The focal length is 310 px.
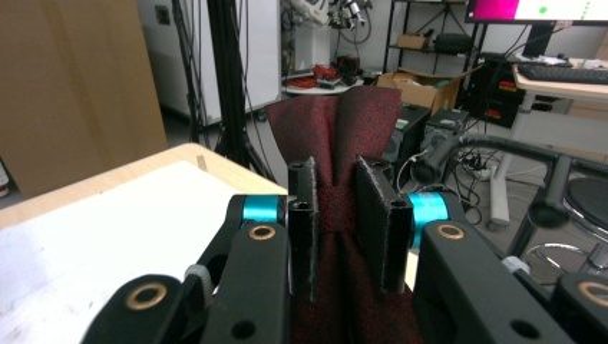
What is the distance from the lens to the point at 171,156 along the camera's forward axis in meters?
0.585

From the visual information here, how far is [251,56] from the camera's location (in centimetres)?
216.6

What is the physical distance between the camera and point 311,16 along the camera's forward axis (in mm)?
2471

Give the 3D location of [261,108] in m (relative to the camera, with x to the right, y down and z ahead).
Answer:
(-0.323, -0.484, 2.385)

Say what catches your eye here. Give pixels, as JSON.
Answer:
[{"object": "dark red bow tie", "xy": [334, 135]}]

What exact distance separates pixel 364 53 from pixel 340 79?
2.025 ft

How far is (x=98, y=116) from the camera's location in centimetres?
158.1

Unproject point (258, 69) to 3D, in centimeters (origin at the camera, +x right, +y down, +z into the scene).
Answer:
(-32.8, -74.0, 226.0)

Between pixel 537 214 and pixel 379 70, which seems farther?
pixel 379 70

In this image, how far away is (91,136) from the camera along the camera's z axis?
1.587m

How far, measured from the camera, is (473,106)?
7.972 feet

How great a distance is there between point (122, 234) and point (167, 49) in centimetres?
194.8

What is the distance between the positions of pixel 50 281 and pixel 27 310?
0.108ft

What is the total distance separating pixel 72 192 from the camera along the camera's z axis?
46.3 cm

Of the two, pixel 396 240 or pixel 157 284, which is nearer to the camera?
pixel 157 284

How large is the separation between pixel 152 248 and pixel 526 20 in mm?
1502

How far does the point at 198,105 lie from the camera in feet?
3.740

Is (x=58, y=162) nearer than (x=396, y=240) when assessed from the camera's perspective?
No
